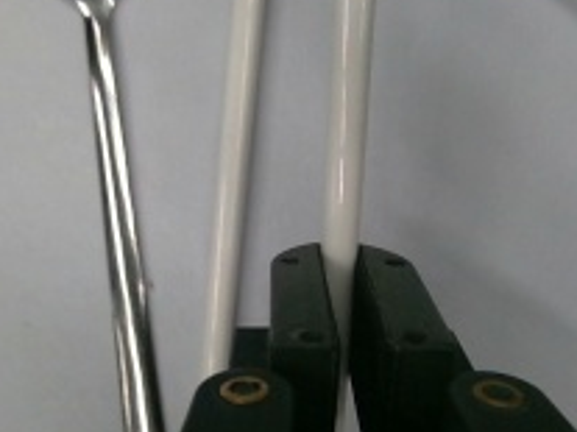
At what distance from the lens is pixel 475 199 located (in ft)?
0.44

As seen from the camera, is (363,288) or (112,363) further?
(112,363)

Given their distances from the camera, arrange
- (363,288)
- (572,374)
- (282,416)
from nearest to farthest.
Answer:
(282,416) < (363,288) < (572,374)

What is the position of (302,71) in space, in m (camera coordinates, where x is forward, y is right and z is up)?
(0.140, 0.003, 0.033)

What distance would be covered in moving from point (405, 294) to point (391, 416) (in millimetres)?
19

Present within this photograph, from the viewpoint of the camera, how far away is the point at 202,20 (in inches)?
5.55

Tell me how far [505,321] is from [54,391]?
0.332 ft

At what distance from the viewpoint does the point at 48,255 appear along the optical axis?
13.6 centimetres

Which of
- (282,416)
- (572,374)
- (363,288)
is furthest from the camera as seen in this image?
(572,374)

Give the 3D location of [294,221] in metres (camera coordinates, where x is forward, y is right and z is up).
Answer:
(0.135, 0.001, -0.001)

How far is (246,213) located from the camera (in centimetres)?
13.6

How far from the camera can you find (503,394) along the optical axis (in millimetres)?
69

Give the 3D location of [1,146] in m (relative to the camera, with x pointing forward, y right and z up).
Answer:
(0.139, -0.066, 0.016)

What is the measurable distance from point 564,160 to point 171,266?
9.0 centimetres

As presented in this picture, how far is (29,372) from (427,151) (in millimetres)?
102

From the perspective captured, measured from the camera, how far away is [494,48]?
0.451ft

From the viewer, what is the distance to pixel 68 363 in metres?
0.13

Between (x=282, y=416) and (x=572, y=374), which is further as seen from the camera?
(x=572, y=374)

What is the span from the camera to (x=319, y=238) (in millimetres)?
133

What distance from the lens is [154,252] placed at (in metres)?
0.14

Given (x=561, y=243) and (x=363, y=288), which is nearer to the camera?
(x=363, y=288)

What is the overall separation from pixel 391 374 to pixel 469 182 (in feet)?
0.24
